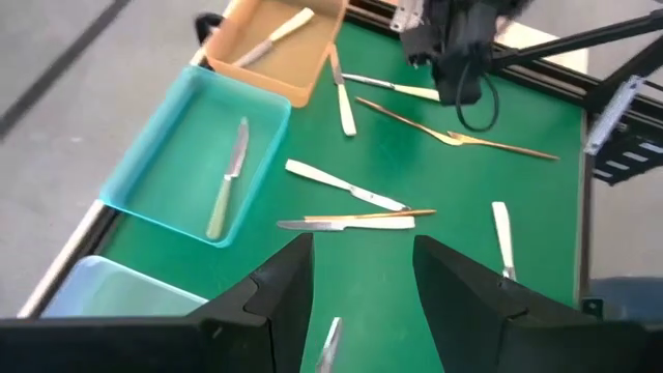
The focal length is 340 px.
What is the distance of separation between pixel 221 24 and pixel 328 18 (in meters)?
0.22

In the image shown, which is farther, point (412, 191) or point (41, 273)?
point (41, 273)

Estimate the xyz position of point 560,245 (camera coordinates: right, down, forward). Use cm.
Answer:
(38.8, 9.4, 56.9)

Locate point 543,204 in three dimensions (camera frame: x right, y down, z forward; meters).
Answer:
(0.373, 0.026, 0.595)

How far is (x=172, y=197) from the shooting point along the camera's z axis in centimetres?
51.6

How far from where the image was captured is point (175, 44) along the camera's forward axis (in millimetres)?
1685

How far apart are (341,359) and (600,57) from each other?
81.7 cm

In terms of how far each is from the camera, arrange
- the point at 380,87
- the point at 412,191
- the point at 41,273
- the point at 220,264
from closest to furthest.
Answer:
the point at 220,264 < the point at 412,191 < the point at 380,87 < the point at 41,273

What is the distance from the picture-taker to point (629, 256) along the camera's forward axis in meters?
1.53

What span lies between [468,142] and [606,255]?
139.4 cm

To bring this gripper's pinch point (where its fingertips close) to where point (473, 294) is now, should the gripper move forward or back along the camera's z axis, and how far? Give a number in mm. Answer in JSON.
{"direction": "back", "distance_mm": 41}

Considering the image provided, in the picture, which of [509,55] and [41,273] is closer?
[509,55]

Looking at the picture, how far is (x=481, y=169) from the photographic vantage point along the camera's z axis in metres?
0.61

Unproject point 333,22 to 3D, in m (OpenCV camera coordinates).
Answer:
(-0.003, -0.345, 0.689)

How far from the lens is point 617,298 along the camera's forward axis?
1.651ft

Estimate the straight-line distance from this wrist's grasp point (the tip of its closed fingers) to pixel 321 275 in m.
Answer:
0.41

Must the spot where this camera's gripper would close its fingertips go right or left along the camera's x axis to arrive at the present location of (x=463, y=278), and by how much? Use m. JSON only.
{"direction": "right", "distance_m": 0.019}

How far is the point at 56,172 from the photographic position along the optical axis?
137.6 cm

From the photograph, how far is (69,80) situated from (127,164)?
147.9cm

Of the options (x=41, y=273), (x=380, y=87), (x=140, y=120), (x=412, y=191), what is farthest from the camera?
(x=140, y=120)

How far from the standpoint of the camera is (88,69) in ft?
5.16

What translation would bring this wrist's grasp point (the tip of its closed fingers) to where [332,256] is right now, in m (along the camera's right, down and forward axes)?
(-0.014, 0.083, 0.406)

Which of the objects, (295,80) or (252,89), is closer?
(252,89)

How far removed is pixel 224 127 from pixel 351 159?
0.733 feet

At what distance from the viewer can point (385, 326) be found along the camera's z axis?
487 millimetres

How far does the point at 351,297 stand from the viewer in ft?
1.63

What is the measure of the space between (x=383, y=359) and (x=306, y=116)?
1.349ft
